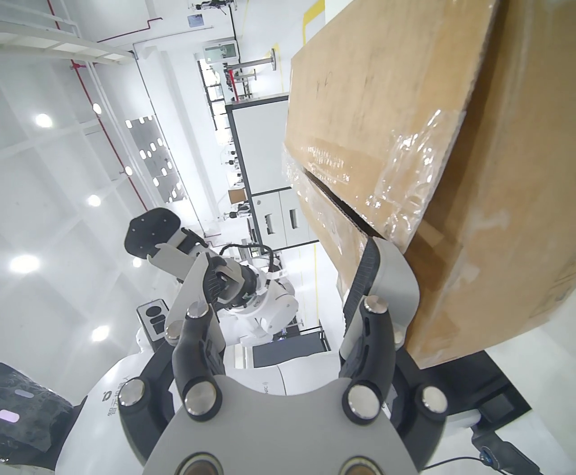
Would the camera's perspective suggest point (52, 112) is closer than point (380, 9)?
No

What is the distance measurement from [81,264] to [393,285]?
16.525ft

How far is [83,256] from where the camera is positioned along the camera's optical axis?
3.722 meters

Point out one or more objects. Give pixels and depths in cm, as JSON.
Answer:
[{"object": "box", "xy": [383, 89], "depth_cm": 12.1}]

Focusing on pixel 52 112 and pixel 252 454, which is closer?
pixel 252 454

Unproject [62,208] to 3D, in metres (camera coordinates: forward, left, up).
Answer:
(3.493, 3.703, 0.483)

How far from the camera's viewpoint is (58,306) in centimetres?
311.1

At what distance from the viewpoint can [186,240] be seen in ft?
0.867

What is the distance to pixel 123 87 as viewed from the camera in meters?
4.777

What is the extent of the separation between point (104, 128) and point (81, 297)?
12.425 ft

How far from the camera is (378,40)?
0.119 m

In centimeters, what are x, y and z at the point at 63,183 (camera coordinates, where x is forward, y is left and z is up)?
(358.1, 380.1, 93.6)

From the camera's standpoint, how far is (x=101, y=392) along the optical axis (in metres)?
0.387

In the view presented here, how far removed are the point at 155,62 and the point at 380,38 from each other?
6.580 metres

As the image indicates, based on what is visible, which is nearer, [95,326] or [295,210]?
[295,210]

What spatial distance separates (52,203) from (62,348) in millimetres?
2259

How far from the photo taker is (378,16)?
11.6 centimetres

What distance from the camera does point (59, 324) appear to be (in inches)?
120.30
